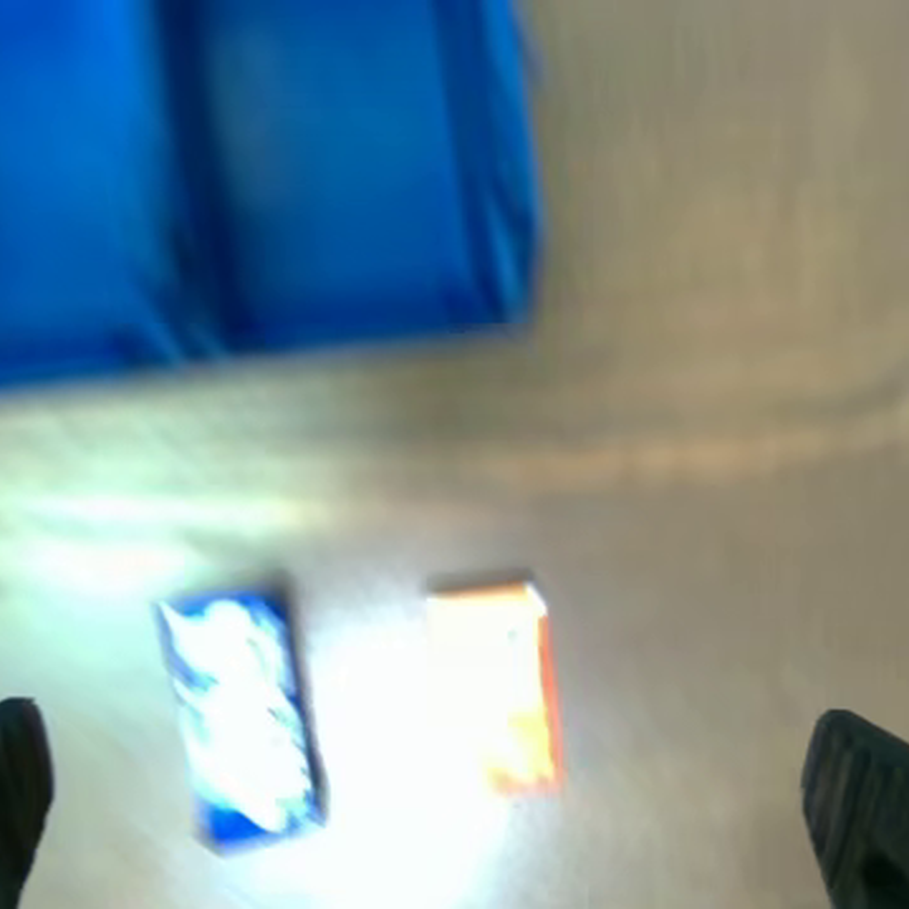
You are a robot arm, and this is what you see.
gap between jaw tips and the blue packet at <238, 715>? The gap is 18.8 cm.
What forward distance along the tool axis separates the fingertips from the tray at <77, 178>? It's 20.4 cm.
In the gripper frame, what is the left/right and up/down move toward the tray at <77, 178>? To line the gripper up with the tray at <77, 178> in its own frame, it should move 12.3 cm to the left and 3.6 cm up.
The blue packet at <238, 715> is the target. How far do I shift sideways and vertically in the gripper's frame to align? Move 6.5 cm to the left and 12.2 cm down.
